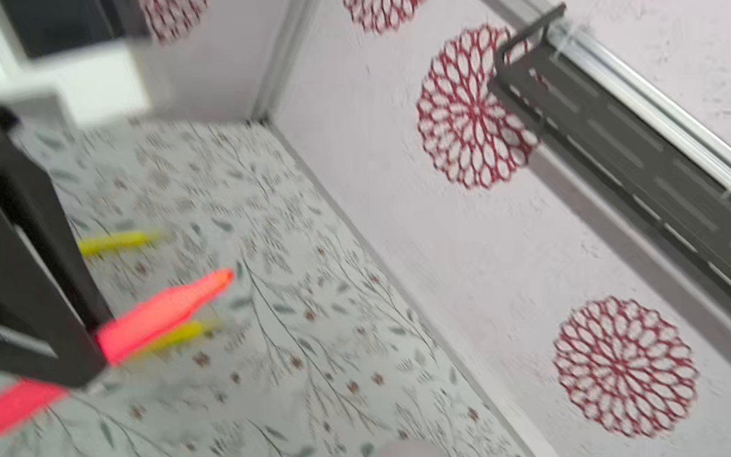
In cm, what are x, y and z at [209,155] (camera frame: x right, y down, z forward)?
(-24.2, -10.8, 77.1)

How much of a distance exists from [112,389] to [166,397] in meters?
0.046

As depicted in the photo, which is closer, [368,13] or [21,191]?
[21,191]

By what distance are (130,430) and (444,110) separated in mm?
538

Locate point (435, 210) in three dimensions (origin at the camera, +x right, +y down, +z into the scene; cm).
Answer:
(11.3, -2.6, 73.0)

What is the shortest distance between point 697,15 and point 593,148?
172 millimetres

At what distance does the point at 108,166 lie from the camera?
0.656 m

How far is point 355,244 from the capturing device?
2.543ft

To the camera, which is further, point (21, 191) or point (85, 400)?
point (85, 400)

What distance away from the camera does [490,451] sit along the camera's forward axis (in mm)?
590

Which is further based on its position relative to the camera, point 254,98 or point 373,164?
point 254,98

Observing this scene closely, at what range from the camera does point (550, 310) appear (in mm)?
620

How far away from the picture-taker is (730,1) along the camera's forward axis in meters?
0.447

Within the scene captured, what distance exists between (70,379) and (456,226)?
0.575 meters

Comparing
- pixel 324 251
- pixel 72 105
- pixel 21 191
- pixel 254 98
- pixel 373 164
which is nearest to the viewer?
pixel 72 105

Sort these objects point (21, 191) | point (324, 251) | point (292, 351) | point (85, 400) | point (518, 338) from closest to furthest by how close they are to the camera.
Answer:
point (21, 191) < point (85, 400) < point (292, 351) < point (518, 338) < point (324, 251)

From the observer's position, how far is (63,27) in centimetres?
15.2

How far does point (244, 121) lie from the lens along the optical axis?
0.971m

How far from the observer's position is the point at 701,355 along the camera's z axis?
500mm

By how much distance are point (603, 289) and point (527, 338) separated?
0.427ft

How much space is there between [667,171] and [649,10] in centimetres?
17.4

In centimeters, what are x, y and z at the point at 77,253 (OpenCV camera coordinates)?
(-12.0, 1.0, 20.9)

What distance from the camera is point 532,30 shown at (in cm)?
50.8
